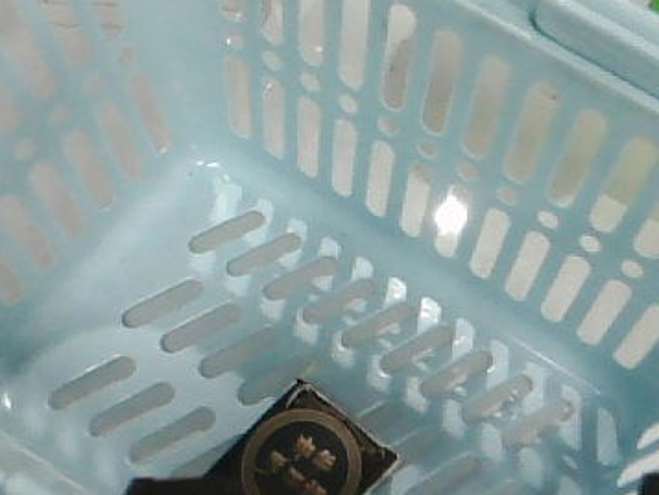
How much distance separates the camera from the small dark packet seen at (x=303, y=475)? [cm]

36.5

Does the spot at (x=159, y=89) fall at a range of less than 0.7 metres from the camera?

Yes.

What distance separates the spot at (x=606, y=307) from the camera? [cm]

36.9

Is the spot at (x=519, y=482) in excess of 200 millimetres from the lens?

Yes.

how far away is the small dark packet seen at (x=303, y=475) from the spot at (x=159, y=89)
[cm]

17.6

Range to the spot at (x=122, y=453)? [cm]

39.2

